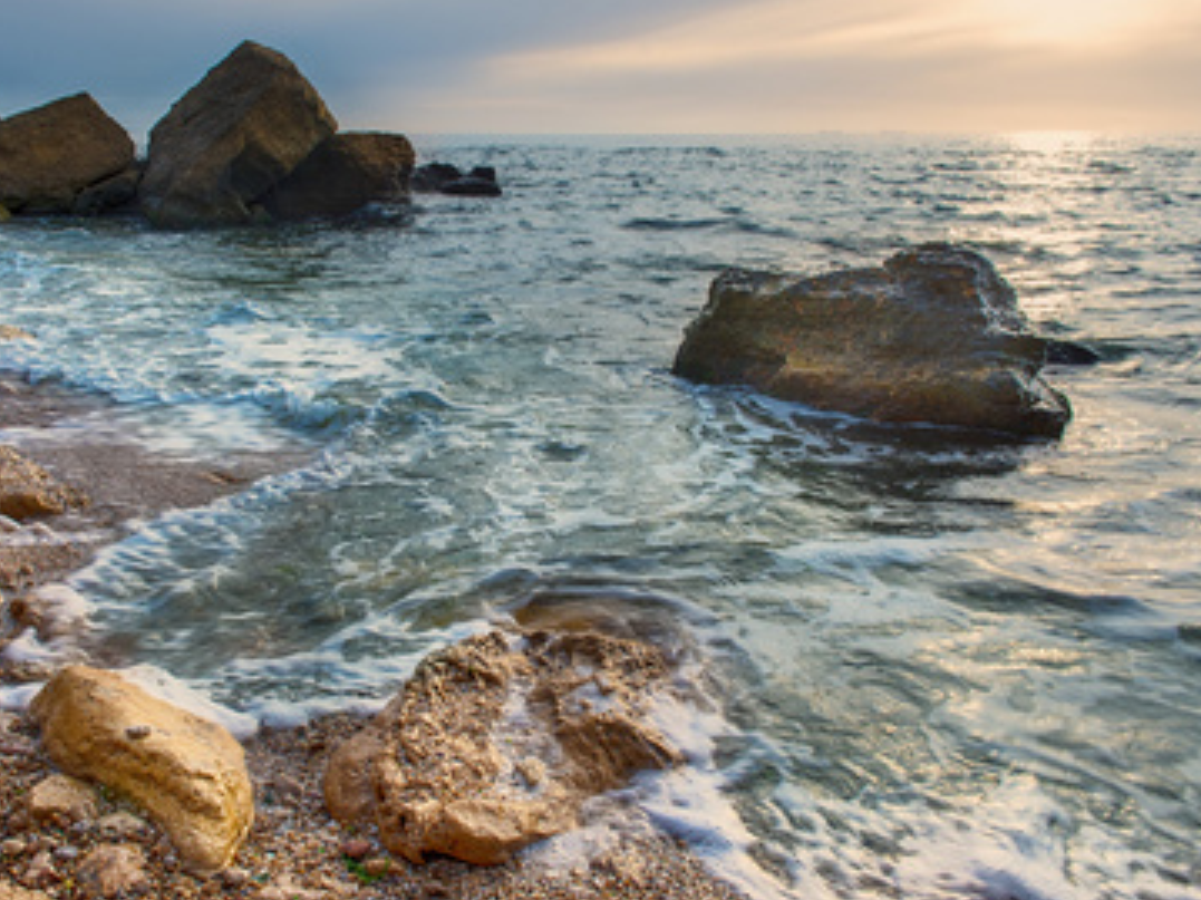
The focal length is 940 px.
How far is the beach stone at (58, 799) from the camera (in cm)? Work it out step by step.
Endpoints: (27, 792), (99, 807)
Real span ≈ 16.5 cm
Span in pixels = √((99 − 27)² + (807 − 792)²) = 74 px
Depth = focal length × real span / span in pixels = 940 × 16.5 / 74 = 209.6 cm
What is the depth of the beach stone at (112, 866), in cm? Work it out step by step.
Endpoints: (77, 872), (146, 872)
Real span ≈ 14.3 cm
Span in pixels = 146 − 77 = 69 px
Depth = focal length × real span / span in pixels = 940 × 14.3 / 69 = 194.8 cm
